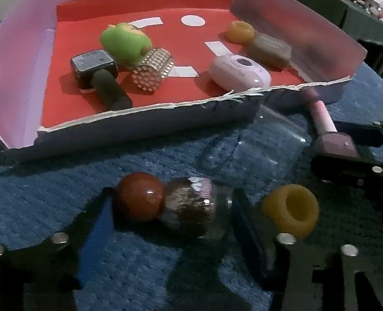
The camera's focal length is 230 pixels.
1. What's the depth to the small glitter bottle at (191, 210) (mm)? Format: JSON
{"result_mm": 102}
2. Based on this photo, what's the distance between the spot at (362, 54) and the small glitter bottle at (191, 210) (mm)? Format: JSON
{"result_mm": 224}
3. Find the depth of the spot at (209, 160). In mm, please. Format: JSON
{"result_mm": 147}
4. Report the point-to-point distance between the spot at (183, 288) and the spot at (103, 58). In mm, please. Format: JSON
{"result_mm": 169}
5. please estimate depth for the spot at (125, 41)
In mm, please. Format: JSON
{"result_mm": 168}
